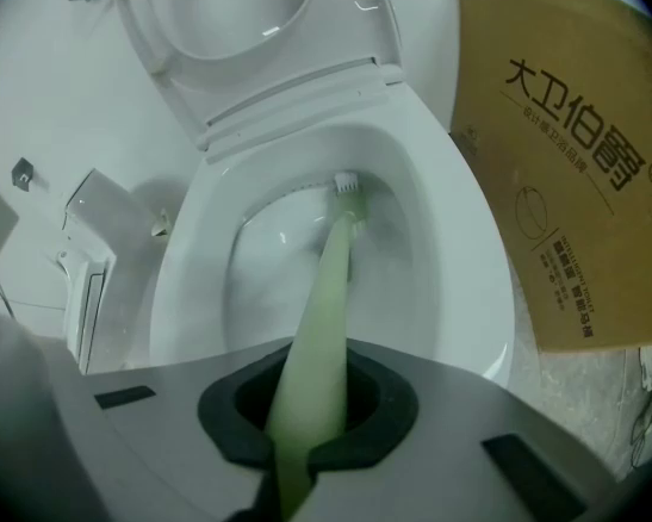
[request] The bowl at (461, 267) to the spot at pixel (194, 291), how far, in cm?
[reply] Approximately 25.7cm.
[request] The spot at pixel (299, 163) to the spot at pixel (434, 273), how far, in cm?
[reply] Approximately 23.5cm.
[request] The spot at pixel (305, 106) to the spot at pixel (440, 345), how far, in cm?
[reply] Approximately 28.9cm.
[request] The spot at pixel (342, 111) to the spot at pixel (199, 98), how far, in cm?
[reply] Approximately 24.0cm.
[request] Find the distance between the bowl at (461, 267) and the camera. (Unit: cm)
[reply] 9.6cm.
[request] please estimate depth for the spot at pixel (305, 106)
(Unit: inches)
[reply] It's roughly 7.5in from the lens.
